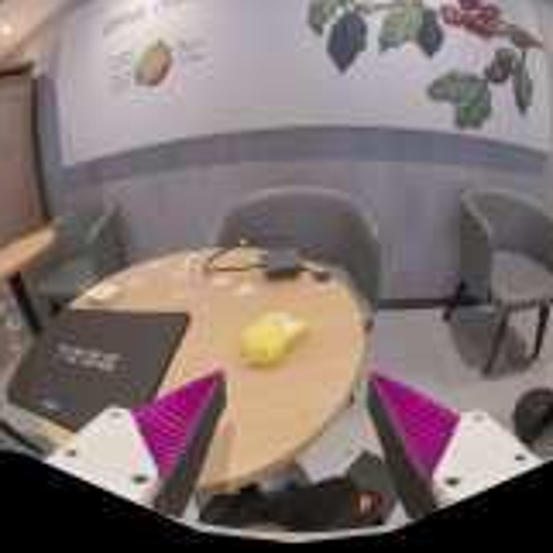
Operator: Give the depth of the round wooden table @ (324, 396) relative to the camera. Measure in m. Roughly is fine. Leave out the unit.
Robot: 0.30
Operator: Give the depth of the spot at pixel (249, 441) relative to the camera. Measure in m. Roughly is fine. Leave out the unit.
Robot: 0.26
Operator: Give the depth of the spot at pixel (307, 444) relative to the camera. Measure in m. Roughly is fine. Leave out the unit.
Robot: 0.26
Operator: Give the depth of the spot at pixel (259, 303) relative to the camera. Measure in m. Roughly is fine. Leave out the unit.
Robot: 0.47
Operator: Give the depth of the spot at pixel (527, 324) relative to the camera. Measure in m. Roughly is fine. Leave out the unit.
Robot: 1.33
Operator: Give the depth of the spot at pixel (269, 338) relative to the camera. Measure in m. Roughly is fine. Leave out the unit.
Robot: 0.35
